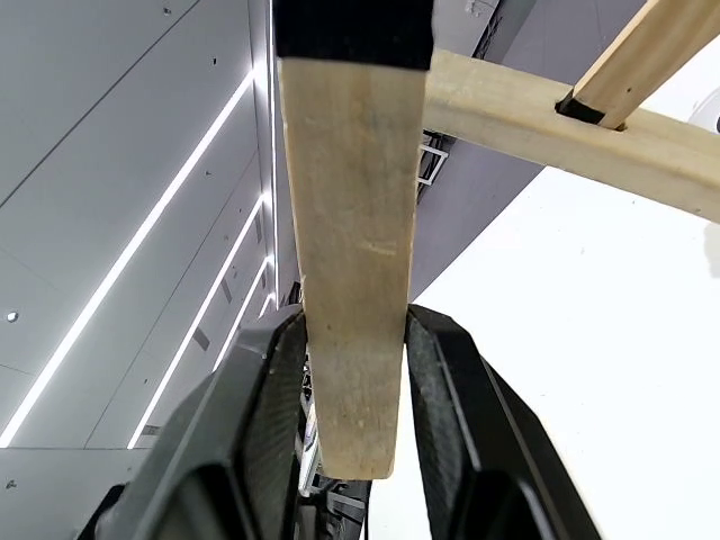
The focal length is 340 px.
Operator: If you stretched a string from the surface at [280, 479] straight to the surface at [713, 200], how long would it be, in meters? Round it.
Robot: 0.20 meters.
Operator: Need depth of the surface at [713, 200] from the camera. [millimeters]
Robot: 143 millimeters.
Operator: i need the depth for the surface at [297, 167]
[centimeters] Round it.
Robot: 7 centimeters.
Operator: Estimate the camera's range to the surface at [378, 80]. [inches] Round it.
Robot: 3 inches.
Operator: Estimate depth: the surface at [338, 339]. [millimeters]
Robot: 96 millimeters.
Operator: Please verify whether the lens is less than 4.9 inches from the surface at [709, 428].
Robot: No.
